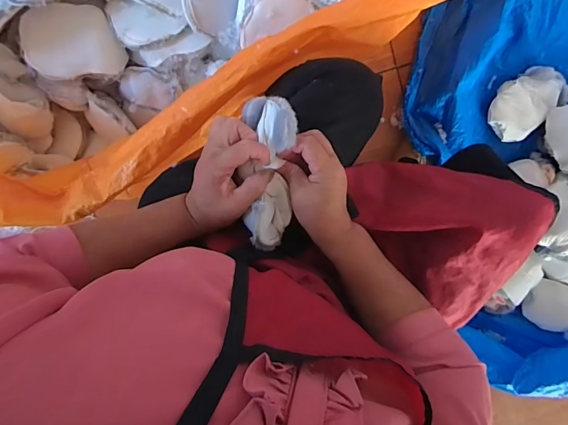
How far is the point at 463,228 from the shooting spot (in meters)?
0.477

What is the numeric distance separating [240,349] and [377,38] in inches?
23.79

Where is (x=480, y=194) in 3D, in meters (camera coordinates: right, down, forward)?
(0.252, -0.023, 0.500)

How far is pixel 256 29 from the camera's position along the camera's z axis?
0.709m

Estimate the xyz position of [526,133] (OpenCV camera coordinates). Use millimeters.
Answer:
(553, -180, 889)

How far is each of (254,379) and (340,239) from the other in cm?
21.6

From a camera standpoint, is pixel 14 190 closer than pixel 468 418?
No

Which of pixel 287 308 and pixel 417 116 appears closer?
pixel 287 308

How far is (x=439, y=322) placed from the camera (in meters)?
0.437

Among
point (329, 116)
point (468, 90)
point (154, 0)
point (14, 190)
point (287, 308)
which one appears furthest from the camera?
point (468, 90)

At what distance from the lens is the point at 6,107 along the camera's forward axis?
711 mm

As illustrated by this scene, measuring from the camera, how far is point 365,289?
0.432 meters

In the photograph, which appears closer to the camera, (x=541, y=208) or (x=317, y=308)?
(x=317, y=308)

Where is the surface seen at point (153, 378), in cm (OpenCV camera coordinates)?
(-7.6, 9.7, 22.8)

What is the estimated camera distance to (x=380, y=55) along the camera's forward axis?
0.916 meters

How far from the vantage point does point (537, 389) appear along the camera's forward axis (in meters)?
0.873

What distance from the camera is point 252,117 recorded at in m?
0.438

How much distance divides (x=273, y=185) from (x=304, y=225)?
60 mm

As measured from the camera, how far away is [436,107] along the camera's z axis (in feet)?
2.918

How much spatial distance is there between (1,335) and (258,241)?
9.67 inches

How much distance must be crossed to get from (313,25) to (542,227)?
0.424 meters

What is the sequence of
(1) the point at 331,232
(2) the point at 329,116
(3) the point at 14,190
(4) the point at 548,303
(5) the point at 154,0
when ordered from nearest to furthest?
(1) the point at 331,232 → (2) the point at 329,116 → (3) the point at 14,190 → (5) the point at 154,0 → (4) the point at 548,303

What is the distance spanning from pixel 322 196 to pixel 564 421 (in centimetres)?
110.6
